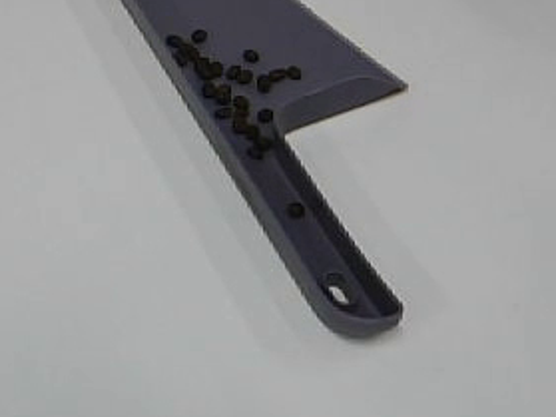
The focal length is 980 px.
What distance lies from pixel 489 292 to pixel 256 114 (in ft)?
0.52

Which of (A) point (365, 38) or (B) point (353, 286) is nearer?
(B) point (353, 286)

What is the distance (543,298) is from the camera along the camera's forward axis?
44.3cm

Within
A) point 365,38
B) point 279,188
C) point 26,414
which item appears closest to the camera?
point 26,414

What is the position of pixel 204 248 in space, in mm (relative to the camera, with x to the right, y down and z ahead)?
(-35, 19, 468)

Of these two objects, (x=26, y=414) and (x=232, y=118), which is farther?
(x=232, y=118)

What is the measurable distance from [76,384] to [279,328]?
91 mm

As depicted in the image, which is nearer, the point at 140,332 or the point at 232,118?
the point at 140,332

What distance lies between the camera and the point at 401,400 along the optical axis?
0.41m

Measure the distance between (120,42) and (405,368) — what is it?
26.8 cm

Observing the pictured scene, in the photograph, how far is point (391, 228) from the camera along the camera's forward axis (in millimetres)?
474

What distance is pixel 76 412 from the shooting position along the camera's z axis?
41.1cm

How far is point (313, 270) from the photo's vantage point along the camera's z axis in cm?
45.1

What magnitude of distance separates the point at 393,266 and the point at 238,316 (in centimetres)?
7.7

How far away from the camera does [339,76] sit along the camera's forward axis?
0.55m

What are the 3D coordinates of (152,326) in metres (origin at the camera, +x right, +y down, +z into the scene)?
(-0.056, 0.053, 0.439)

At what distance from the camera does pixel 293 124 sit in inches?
20.35

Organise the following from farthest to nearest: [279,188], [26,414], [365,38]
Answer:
1. [365,38]
2. [279,188]
3. [26,414]

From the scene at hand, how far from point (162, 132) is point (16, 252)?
0.335ft

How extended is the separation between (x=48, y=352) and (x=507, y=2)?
13.28 inches

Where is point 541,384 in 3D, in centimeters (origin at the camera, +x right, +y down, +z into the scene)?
(10.9, 7.3, 41.2)

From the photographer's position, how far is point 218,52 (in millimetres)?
563

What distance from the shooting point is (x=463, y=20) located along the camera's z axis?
576 mm
